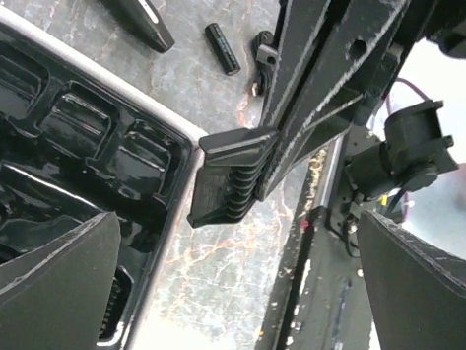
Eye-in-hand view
After a quarter turn to the left, which edge would the black moulded tray seen at (14, 151) be closer to, the bottom or top? bottom
Nudging the black moulded tray seen at (14, 151) so it sits further from the image's vertical centre line means moving it which way, right or left? left
